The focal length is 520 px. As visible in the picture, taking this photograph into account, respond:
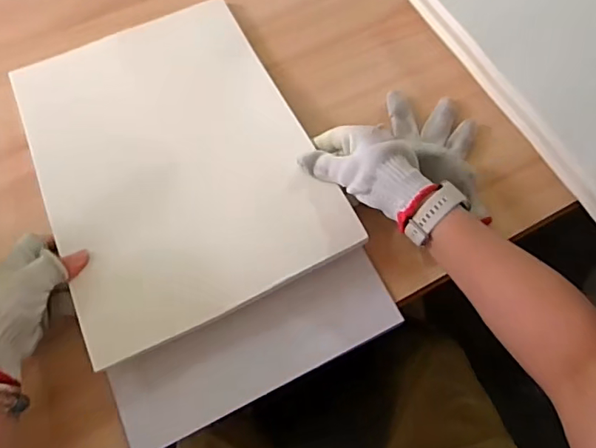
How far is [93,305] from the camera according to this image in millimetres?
476

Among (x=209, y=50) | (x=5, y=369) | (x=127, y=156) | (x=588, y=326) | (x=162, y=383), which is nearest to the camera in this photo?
(x=588, y=326)

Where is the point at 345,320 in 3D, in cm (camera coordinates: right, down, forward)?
(4.6, 8.9, 49.5)

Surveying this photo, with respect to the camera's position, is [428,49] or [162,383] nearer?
[162,383]

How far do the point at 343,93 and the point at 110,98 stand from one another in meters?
0.259

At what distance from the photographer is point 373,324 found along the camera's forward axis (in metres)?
0.486

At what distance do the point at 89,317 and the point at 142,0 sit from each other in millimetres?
414

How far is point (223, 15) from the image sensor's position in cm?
62.8

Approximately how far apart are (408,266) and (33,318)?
1.093 feet

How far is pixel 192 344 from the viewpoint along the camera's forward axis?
1.645 feet

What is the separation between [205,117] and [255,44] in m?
0.112

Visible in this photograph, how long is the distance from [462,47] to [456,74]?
31 millimetres

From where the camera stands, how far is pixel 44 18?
677mm

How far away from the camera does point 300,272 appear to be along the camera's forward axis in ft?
1.581

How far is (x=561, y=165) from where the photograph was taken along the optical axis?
51.8 cm

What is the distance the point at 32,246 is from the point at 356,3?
0.453 meters

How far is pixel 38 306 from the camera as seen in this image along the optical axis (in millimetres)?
449

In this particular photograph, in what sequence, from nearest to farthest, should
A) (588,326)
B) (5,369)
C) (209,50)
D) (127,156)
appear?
(588,326) → (5,369) → (127,156) → (209,50)

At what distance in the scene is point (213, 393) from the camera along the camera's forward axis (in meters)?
0.481

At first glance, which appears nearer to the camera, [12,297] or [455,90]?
[12,297]

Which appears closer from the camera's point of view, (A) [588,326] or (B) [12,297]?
(A) [588,326]

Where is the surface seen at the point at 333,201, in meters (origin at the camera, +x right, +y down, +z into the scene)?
(0.035, -0.022, 0.494)

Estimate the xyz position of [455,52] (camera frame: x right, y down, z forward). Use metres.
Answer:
(0.186, -0.202, 0.590)
